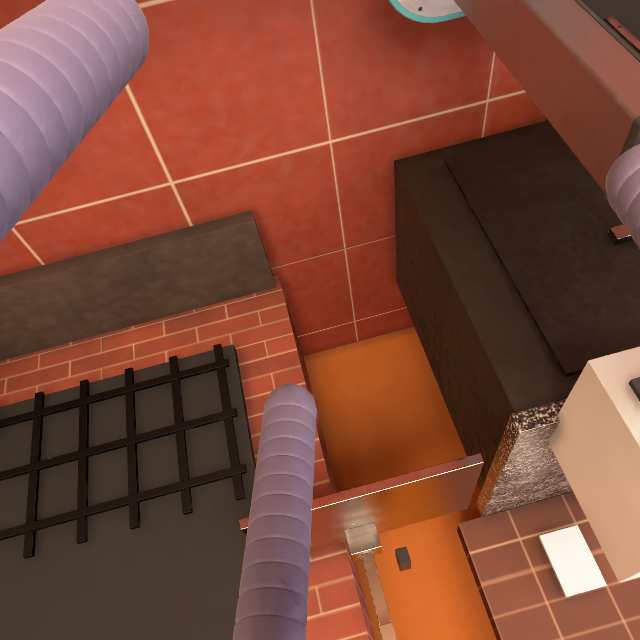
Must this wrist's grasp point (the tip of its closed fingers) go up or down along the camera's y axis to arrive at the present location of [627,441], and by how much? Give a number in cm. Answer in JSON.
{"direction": "down", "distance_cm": 22.7}

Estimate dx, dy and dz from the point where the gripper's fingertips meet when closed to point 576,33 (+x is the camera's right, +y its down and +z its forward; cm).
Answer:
(33.3, -35.7, 59.2)

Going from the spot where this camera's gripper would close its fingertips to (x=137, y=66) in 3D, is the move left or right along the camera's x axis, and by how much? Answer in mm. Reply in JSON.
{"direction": "left", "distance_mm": 40}

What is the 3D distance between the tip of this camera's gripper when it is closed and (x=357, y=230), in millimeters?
1832

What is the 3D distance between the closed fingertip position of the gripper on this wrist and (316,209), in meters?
1.71

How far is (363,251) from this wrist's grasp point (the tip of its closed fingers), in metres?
1.92

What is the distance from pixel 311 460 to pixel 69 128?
0.11 meters

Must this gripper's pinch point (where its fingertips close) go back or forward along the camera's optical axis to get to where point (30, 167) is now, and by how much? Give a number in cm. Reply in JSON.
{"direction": "back", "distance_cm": 7.4}

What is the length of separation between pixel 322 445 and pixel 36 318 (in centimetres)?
105.1

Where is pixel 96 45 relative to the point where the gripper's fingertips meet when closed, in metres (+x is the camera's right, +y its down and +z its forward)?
(-0.041, -0.018, -0.055)

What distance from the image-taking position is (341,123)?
1.57m

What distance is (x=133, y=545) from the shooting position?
1.51 metres

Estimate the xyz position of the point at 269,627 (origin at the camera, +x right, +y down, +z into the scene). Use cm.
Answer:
(-1.1, 6.8, 12.2)

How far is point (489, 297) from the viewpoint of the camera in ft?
4.59

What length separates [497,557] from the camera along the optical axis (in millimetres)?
1655

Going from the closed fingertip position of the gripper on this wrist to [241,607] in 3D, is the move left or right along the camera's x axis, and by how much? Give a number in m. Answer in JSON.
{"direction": "left", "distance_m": 0.026}

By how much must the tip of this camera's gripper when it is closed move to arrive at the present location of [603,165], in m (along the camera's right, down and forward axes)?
(0.359, -0.176, 0.571)

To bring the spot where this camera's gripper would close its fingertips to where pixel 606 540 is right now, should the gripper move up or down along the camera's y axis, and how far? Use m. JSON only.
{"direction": "down", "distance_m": 0.464}

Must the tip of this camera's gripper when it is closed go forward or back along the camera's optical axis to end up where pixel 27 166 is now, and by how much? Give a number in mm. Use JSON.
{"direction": "back", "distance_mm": 75}

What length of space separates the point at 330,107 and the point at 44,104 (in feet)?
5.11
